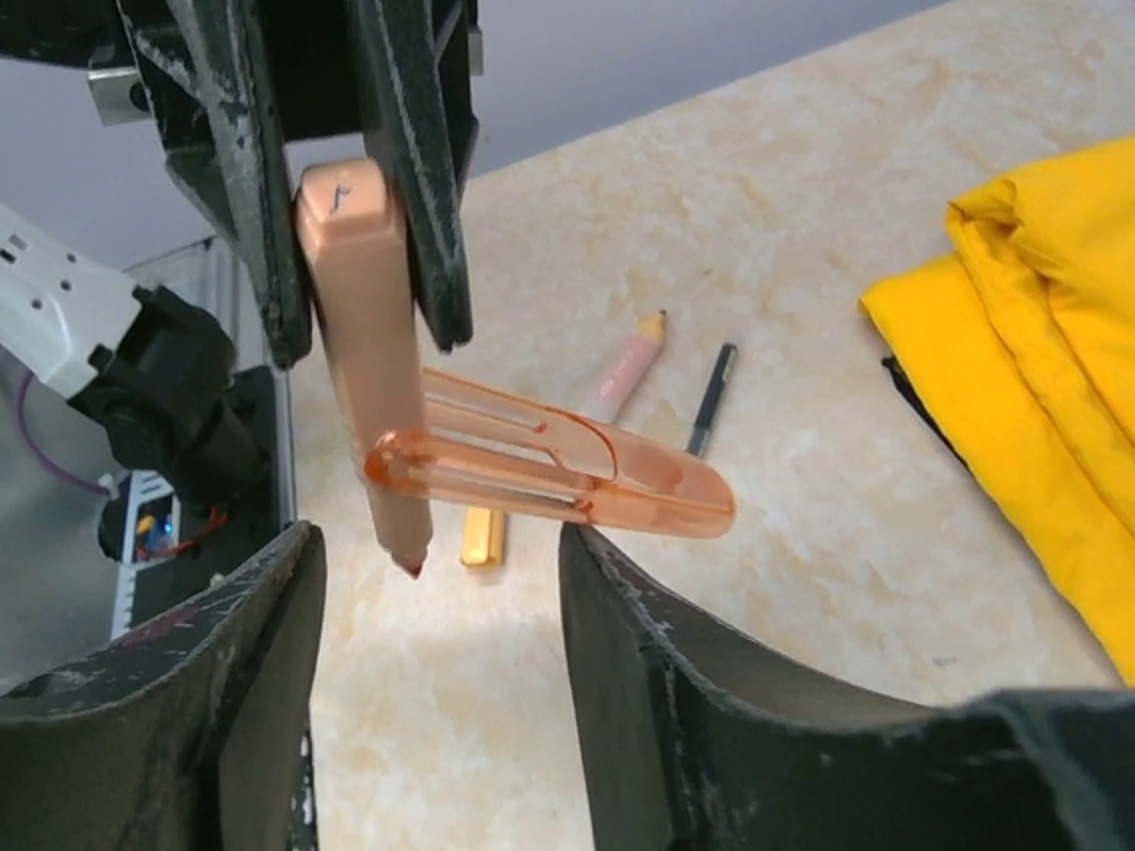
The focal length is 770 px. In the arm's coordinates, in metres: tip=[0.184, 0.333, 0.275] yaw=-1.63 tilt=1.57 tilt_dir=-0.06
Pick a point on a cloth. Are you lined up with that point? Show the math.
Cloth: pixel (1045, 328)
Spot straight below the gripper: (443, 536)
Error right in the image ≈ 0.257 m
Error up in the image ≈ 0.206 m
Image right, in the arm's axes = (cos(yaw), sin(yaw)) = (cos(-1.63), sin(-1.63)) = (-0.059, -0.998)
Image up, in the arm's axes = (-sin(yaw), cos(yaw)) = (0.998, -0.059)
Move = error right × image right + error up × image up = 0.257 × (-0.059, -0.998) + 0.206 × (0.998, -0.059) = (0.190, -0.269) m
Goal = tip + move = (0.184, 0.333) + (0.190, -0.269) = (0.374, 0.064) m
Distance to move = √(0.190² + (-0.269)²) = 0.329 m
Lined up (within 0.02 m)? 0.329 ≥ 0.02, so no
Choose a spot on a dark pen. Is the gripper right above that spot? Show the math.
Dark pen: pixel (726, 350)
Spot straight below the gripper: (443, 536)
Error right in the image ≈ 0.112 m
Error up in the image ≈ 0.266 m
Image right, in the arm's axes = (cos(yaw), sin(yaw)) = (cos(-1.63), sin(-1.63)) = (-0.059, -0.998)
Image up, in the arm's axes = (-sin(yaw), cos(yaw)) = (0.998, -0.059)
Move = error right × image right + error up × image up = 0.112 × (-0.059, -0.998) + 0.266 × (0.998, -0.059) = (0.259, -0.127) m
Goal = tip + move = (0.184, 0.333) + (0.259, -0.127) = (0.443, 0.206) m
Distance to move = √(0.259² + (-0.127)²) = 0.288 m
Lined up (within 0.02 m)? 0.288 ≥ 0.02, so no
